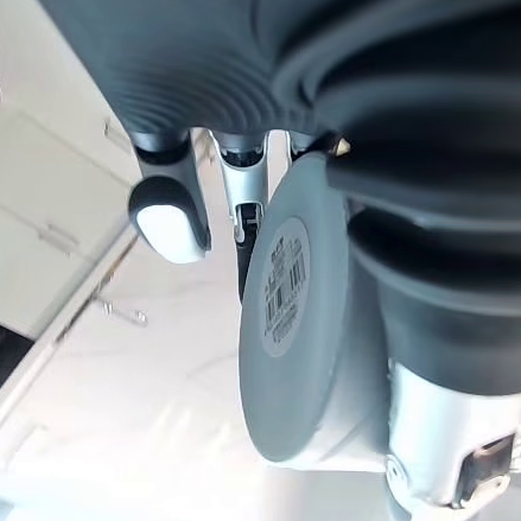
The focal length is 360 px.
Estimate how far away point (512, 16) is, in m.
0.040
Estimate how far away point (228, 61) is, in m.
0.062
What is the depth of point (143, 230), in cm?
11.4
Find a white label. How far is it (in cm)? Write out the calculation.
Location: (288, 261)
Edges: (277, 357), (292, 217)
Size in the image = sqrt((292 - 277)**2 + (357 - 217)**2) = 141 px
True size ~ 3.8 cm
Distance = focal length * true size / size in the image = 360 * 3.8 / 141 = 9.7 cm
